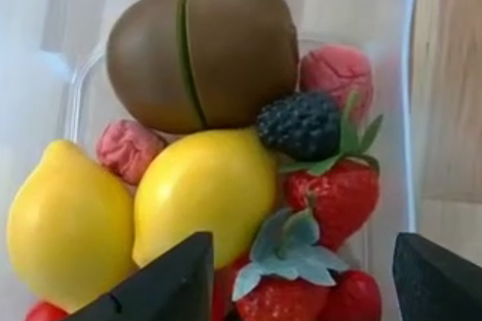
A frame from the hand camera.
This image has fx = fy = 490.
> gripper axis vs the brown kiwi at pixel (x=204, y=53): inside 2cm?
no
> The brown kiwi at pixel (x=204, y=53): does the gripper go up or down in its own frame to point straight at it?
up
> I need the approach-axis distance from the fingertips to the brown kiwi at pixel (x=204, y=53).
about 5.2cm
